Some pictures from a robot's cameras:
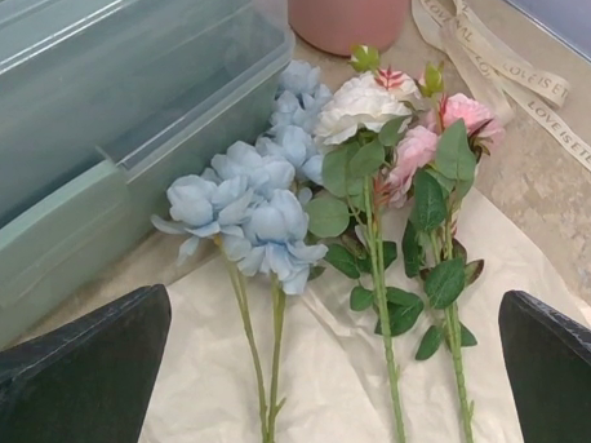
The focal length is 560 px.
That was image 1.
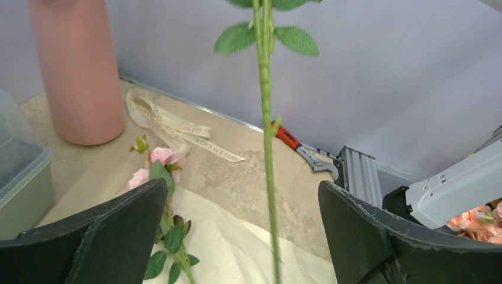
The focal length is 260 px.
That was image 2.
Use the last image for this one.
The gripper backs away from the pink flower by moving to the right.
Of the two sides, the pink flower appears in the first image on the right.
